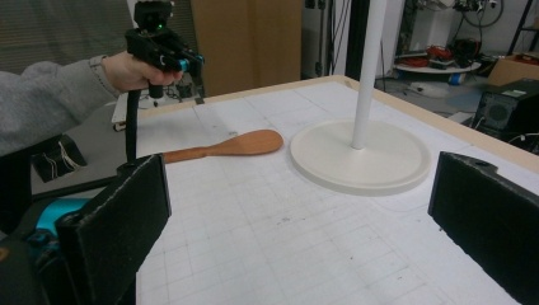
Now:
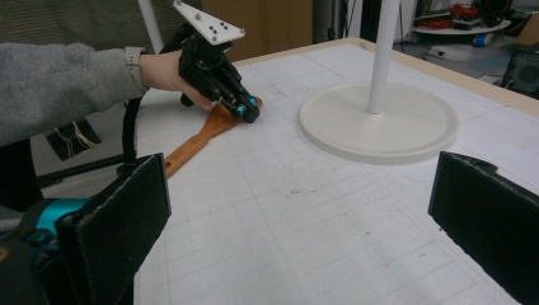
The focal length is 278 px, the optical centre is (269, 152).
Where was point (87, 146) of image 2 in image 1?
[72, 168]
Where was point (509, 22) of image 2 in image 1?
[479, 64]
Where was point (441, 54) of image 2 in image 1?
[420, 90]
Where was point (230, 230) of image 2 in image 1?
[227, 254]
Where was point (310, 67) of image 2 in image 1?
[300, 103]
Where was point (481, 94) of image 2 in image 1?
[451, 133]
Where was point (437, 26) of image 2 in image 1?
[416, 64]
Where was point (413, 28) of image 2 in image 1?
[394, 65]
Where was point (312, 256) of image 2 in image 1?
[301, 278]
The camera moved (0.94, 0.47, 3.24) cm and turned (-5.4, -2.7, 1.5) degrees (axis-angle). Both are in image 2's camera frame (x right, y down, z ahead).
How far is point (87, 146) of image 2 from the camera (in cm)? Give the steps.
Match in image 1: (72, 168)
Lens distortion: small
Without the rotation = (72, 168) rotated by (5.4, 2.7, -1.5) degrees = (92, 147)
Shift in x = 92 - 87 = 5 px, too small to triangulate
Depth by eye ≈ 178.0 cm
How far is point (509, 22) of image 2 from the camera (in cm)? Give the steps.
Match in image 1: (479, 64)
Lens distortion: small
Without the rotation = (479, 64) rotated by (5.4, 2.7, -1.5) degrees = (506, 24)
Shift in x = 506 - 509 = -3 px, too small to triangulate
Depth by eye ≈ 268.0 cm
